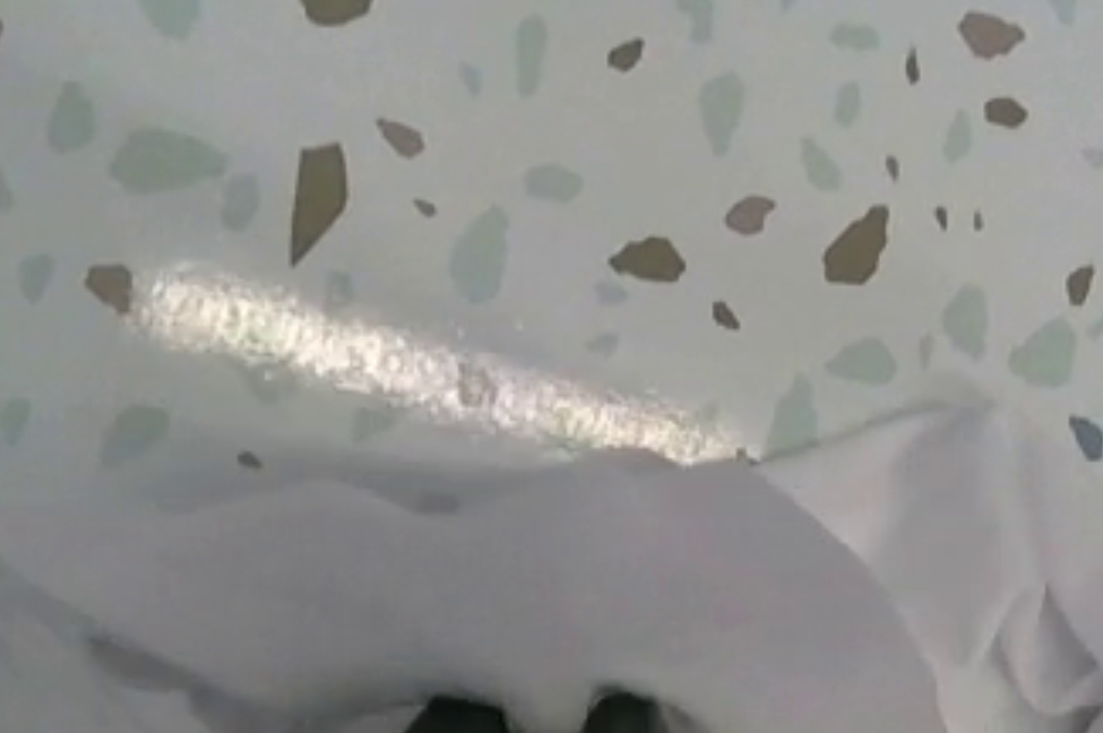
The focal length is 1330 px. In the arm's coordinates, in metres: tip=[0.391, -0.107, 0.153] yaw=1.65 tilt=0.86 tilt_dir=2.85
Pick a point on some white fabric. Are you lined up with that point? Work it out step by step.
White fabric: at (1006, 724)
Where the gripper would land if lowered vertically: (552, 690)
Offset right in the picture ≈ 0.180 m
Offset up in the picture ≈ -0.054 m
Picture right, in the arm's axes = (cos(yaw), sin(yaw)) = (cos(1.65), sin(1.65)) = (-0.079, 0.997)
Picture up, in the arm's axes = (-sin(yaw), cos(yaw)) = (-0.997, -0.079)
Move = offset right · picture right + offset up · picture up = 0.180 · (-0.079, 0.997) + (-0.054) · (-0.997, -0.079) = (0.040, 0.184) m
New position = tip + move = (0.391, -0.107) + (0.040, 0.184) = (0.431, 0.077) m
Distance to move = √(0.040² + 0.184²) = 0.188 m
Lined up (within 0.02 m)? 0.188 ≥ 0.02, so no
